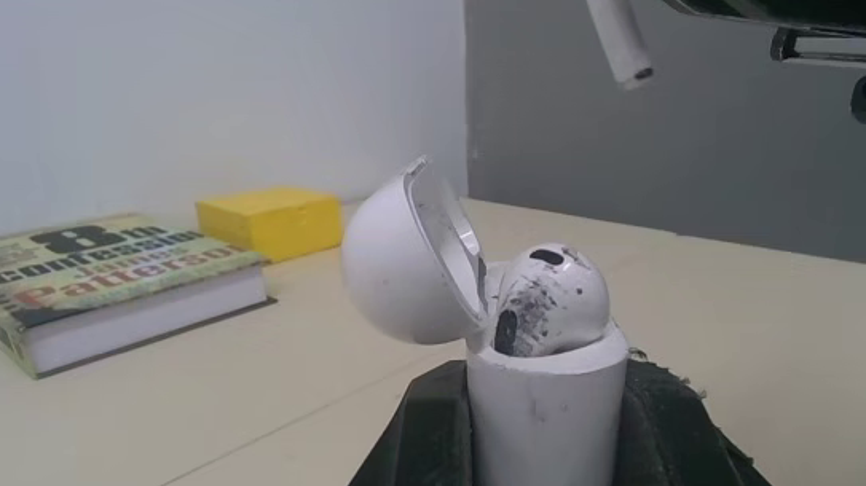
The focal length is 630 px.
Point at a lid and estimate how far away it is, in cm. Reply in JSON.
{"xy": [412, 249], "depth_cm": 6.6}
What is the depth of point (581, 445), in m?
0.075
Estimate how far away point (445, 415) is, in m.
0.076
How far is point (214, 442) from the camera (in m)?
0.297
